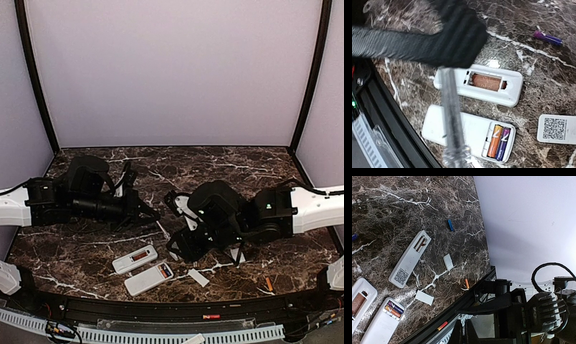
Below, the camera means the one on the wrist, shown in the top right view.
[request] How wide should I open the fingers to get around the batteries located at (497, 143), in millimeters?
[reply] 20 mm.
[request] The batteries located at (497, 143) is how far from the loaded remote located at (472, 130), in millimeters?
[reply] 39 mm.
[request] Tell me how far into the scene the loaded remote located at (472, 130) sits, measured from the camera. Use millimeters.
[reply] 249 mm.
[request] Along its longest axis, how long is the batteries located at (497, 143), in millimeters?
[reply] 42 mm.
